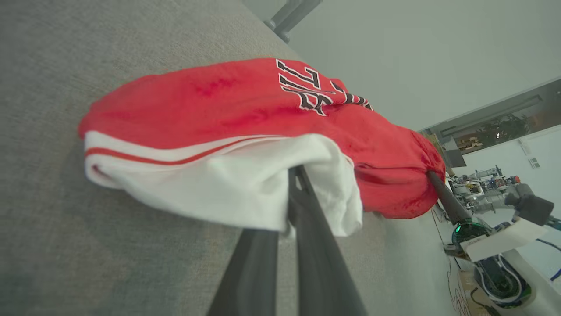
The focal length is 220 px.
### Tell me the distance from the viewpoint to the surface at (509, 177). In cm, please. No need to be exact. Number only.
267

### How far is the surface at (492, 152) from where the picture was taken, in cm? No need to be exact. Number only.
309

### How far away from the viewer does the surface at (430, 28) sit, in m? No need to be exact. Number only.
0.67

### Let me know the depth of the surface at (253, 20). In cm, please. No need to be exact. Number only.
29

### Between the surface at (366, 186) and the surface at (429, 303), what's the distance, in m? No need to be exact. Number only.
0.37

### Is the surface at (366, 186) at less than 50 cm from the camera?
yes

